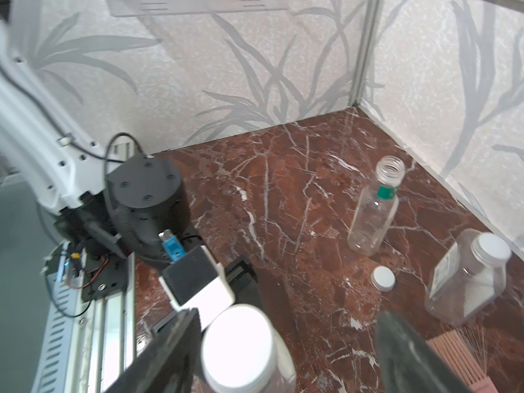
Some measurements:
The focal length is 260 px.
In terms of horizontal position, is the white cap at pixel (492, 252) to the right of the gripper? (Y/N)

Y.

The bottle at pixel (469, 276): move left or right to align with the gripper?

Left.

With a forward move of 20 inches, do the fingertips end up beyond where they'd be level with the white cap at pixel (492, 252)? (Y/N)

Y.

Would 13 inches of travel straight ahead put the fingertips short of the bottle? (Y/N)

N.

